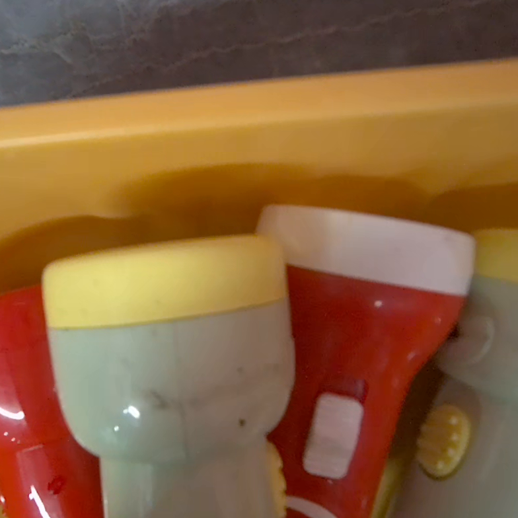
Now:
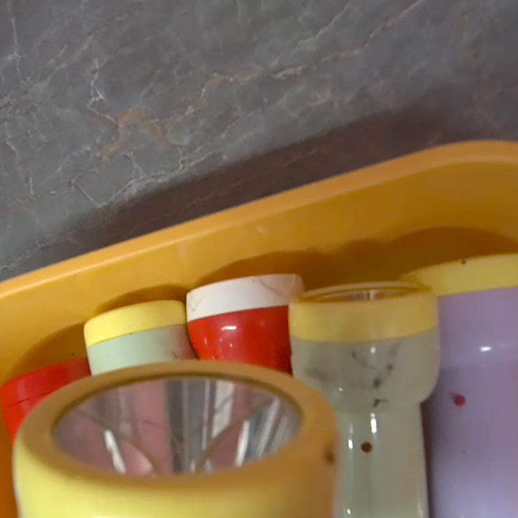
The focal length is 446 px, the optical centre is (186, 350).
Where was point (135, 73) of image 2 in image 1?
out of view
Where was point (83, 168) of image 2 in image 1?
out of view
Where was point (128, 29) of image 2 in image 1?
out of view
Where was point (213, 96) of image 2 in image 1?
out of view
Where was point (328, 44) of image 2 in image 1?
out of view
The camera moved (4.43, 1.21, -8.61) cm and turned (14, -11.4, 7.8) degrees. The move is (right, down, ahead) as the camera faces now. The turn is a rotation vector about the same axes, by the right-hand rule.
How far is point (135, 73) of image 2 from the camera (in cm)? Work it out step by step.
In image 1: out of view, so can't triangulate
Depth ~ 23.3 cm
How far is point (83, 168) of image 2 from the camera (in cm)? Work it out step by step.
In image 1: out of view, so can't triangulate
Depth ~ 23.8 cm
